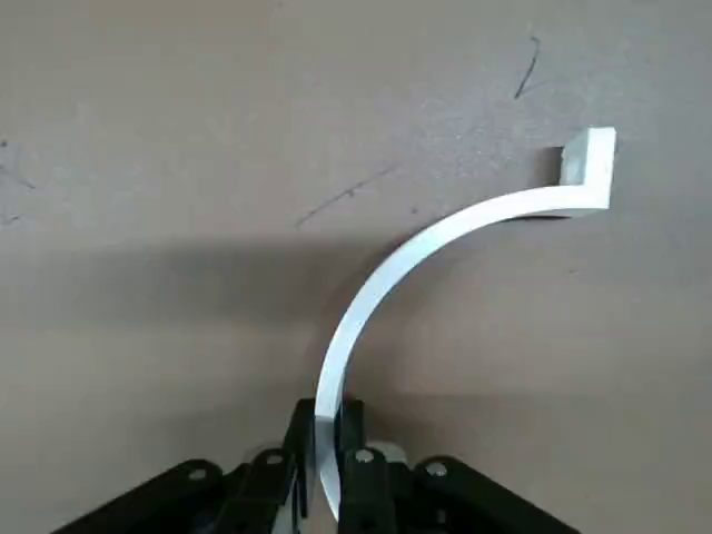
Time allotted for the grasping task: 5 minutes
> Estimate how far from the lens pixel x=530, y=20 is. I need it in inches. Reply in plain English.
The range from the camera to pixel x=530, y=20 is 5.5 in.
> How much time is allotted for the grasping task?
5 minutes
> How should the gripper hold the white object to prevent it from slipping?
Firmly, with both fingers pressed evenly against it
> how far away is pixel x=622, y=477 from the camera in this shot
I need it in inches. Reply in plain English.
In camera coordinates, pixel x=622, y=477 has a depth of 6.1 in.
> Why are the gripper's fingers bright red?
The gripper's fingers are not bright red; they are black.
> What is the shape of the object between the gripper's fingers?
A curved arc with a hooked end
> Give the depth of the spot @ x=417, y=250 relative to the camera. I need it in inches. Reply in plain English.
The spot @ x=417, y=250 is at a depth of 5.4 in.
